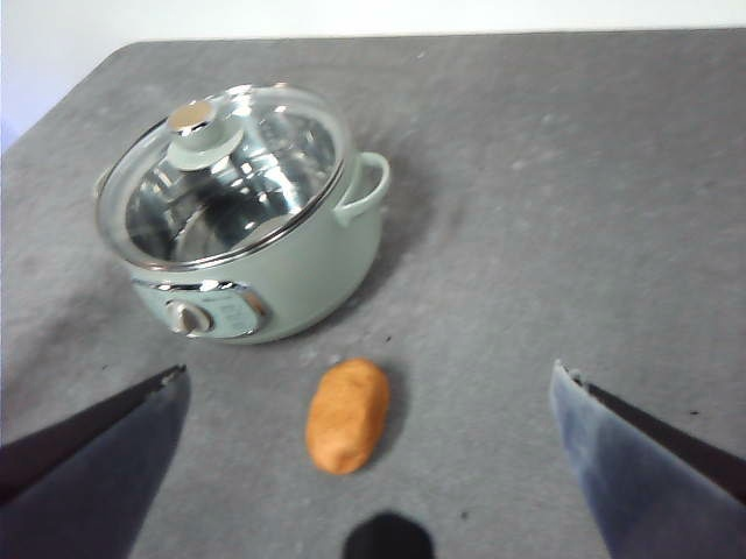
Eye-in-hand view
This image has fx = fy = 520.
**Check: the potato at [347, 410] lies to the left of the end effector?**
Yes.

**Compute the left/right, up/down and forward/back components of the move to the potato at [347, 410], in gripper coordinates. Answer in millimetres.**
Left 25 millimetres, then down 166 millimetres, then forward 220 millimetres.

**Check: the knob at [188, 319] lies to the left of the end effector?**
Yes.

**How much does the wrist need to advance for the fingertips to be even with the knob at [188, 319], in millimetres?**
Approximately 285 millimetres.

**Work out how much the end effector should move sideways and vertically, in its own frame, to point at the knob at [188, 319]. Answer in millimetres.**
Left 162 millimetres, then down 121 millimetres.

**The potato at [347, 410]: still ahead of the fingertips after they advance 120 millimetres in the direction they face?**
Yes.

